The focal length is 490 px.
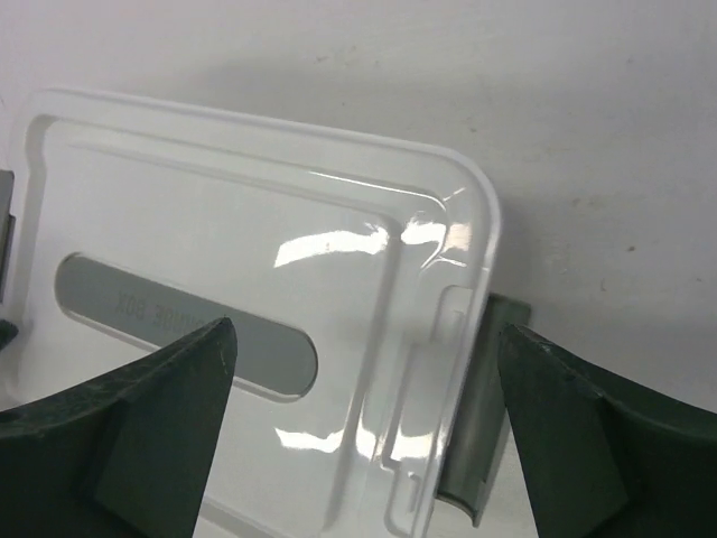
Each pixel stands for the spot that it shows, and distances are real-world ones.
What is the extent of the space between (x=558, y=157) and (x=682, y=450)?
29.5 centimetres

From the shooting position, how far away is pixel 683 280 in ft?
0.96

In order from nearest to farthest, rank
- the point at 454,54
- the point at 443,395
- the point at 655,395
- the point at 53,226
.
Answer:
1. the point at 655,395
2. the point at 443,395
3. the point at 53,226
4. the point at 454,54

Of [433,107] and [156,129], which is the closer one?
[156,129]

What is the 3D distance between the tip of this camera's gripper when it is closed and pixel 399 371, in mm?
61

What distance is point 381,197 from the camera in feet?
0.67

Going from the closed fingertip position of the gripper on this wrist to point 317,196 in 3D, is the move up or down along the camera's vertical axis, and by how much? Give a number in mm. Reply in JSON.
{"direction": "up", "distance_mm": 50}

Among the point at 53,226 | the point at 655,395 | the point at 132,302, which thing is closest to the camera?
the point at 655,395

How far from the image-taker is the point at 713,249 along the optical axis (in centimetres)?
28.8

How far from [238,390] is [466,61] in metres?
0.27

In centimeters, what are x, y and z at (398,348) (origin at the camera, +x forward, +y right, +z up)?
(20.4, 1.7, -3.3)

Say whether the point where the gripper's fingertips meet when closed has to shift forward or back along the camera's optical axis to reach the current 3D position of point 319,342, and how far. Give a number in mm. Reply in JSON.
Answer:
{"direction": "forward", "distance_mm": 67}

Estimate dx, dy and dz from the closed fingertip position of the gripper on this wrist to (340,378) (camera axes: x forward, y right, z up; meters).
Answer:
(0.064, -0.010, -0.030)

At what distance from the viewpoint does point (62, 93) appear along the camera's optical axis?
0.908 ft

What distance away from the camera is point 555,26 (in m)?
0.32

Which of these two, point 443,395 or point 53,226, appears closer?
point 443,395

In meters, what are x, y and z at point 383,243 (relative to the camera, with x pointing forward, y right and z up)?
(0.204, 0.011, 0.011)

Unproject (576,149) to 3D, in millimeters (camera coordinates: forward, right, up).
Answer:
(317, 145, 79)

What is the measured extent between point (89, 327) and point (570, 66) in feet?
1.10

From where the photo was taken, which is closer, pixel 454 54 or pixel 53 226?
pixel 53 226

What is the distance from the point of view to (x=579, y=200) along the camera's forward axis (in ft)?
1.04

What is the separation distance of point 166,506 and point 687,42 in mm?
363

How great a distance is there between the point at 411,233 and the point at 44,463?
0.509 ft

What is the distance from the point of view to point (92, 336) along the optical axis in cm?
26.8

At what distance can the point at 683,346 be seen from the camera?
0.29m

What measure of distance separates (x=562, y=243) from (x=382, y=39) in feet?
0.66

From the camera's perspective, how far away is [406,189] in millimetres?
200
